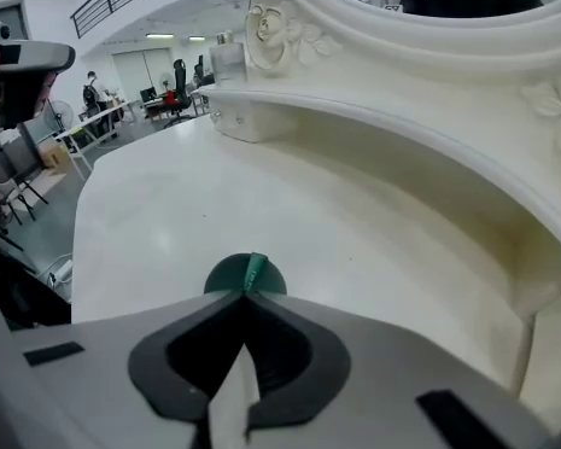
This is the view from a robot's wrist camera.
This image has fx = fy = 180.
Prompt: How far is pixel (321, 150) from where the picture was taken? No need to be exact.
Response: 11 in

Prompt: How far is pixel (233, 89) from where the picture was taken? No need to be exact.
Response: 9 in

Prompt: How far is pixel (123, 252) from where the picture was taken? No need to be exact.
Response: 5 in

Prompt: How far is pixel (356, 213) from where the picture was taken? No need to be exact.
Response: 7 in

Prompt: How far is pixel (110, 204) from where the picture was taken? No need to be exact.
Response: 7 in

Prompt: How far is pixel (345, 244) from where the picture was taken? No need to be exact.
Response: 6 in

